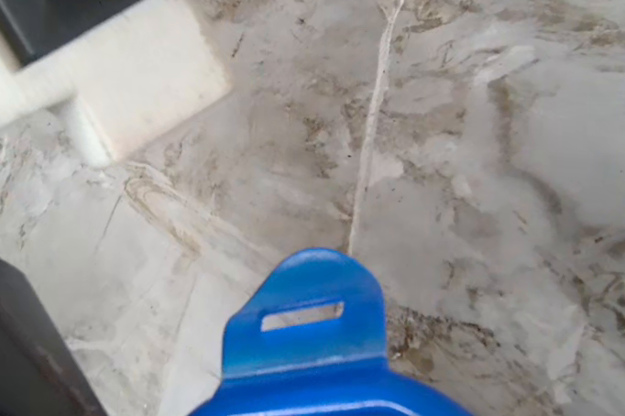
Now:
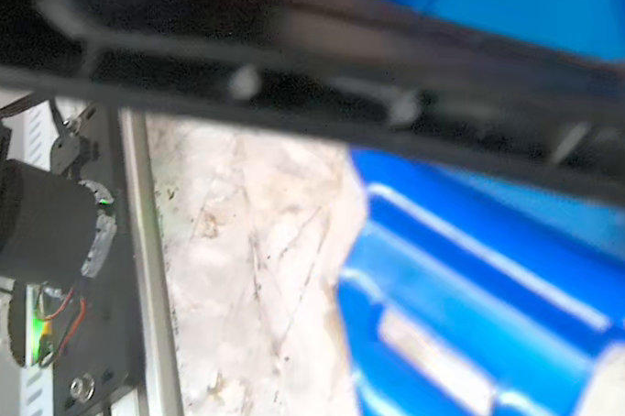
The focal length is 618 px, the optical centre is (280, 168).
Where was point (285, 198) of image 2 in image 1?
out of view
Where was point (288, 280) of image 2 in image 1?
out of view
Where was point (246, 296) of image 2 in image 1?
out of view
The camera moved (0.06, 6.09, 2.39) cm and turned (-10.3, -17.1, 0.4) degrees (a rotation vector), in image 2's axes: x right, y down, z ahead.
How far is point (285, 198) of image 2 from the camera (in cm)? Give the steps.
In image 1: out of view, so can't triangulate
Depth ≈ 30.0 cm
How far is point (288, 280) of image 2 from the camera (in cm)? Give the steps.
In image 1: out of view, so can't triangulate
Depth ≈ 28.3 cm
